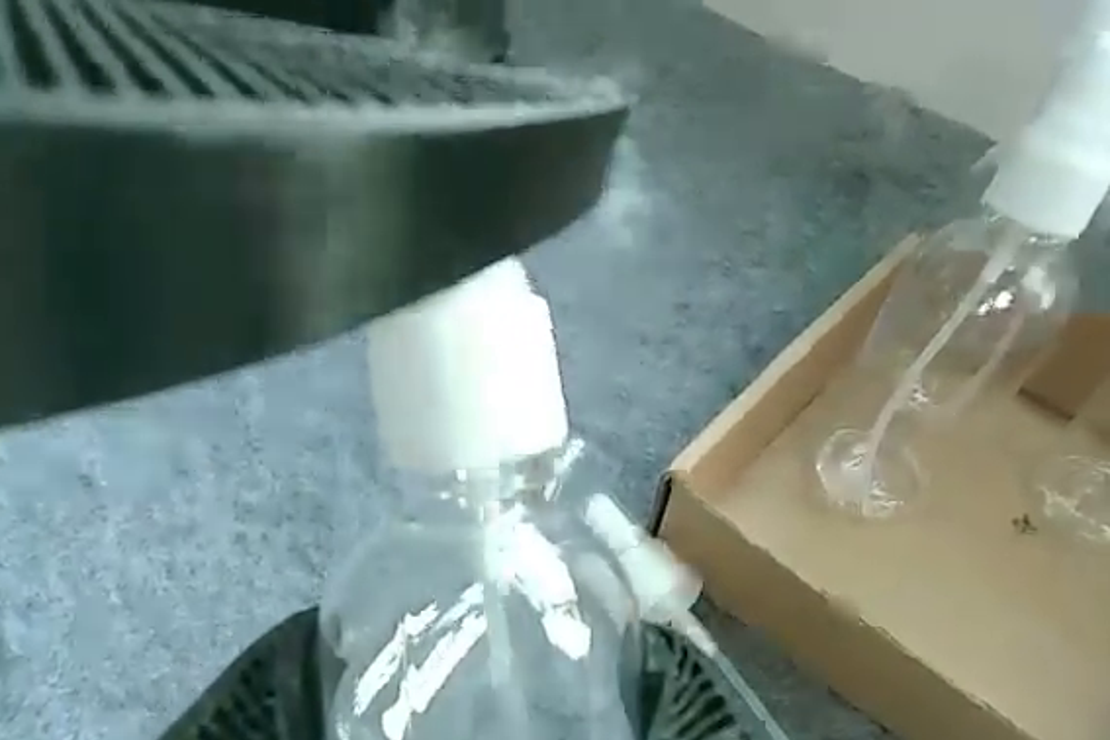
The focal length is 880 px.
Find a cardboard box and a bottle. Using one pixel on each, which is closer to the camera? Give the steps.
Cardboard box: pixel (956, 621), depth ≈ 25.9 cm
Bottle: pixel (981, 298), depth ≈ 22.0 cm
Compare the depths: 22.0 < 25.9
Answer: bottle
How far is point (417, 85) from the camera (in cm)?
10.0
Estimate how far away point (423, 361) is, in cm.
10.3
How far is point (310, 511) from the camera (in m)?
0.28
